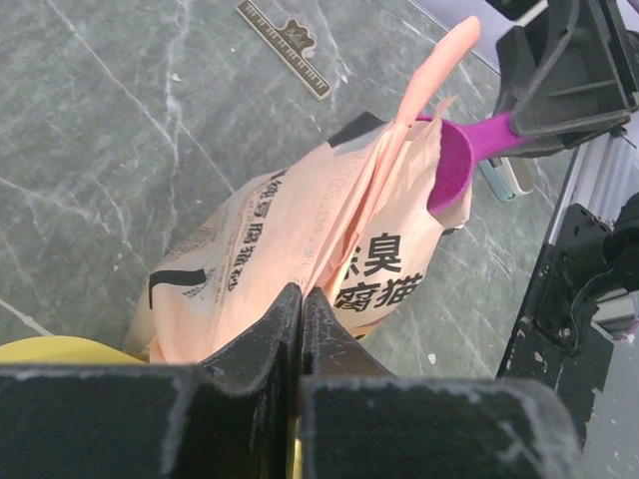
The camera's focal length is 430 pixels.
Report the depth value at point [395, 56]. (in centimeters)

56.3 centimeters

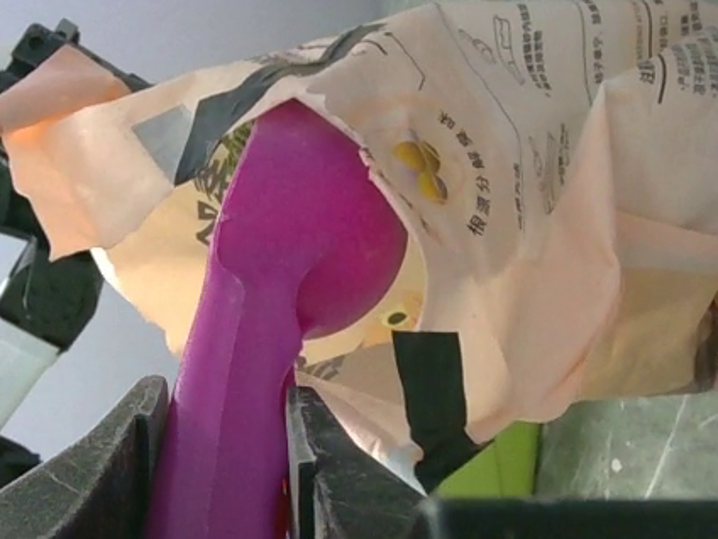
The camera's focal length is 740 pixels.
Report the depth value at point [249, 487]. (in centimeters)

11.3 centimeters

